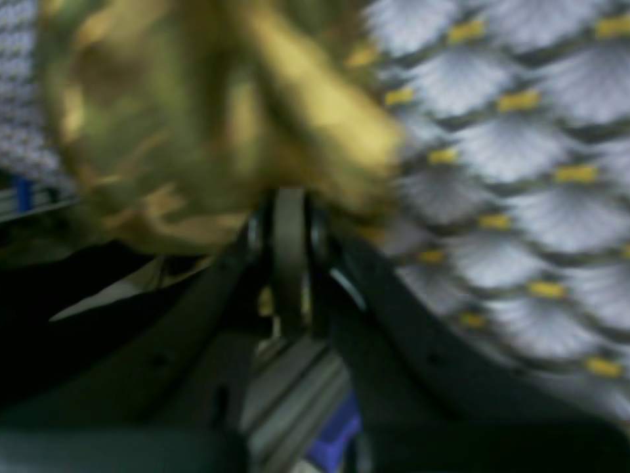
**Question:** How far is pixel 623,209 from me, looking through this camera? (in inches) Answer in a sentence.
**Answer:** From the viewpoint of this photo, pixel 623,209 is 4.1 inches away.

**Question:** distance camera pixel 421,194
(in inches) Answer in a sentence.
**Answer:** From where the picture was taken, pixel 421,194 is about 5.3 inches away.

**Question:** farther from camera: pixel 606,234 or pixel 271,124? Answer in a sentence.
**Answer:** Out of pixel 606,234 and pixel 271,124, the one further from the camera is pixel 271,124.

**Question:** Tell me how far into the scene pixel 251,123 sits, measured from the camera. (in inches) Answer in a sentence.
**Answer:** The distance between the lens and pixel 251,123 is 5.7 inches.

